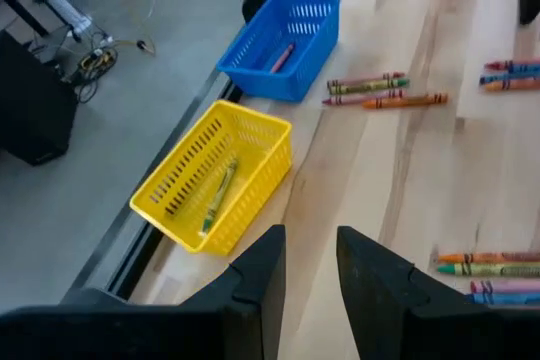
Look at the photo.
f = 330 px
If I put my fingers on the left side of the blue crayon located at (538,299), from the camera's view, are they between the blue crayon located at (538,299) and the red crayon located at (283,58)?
yes
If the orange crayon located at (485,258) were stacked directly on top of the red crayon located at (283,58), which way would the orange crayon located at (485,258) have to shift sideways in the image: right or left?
left
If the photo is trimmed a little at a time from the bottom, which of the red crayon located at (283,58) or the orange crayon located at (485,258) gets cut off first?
the orange crayon
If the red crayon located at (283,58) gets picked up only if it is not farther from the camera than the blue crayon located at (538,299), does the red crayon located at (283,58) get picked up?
no
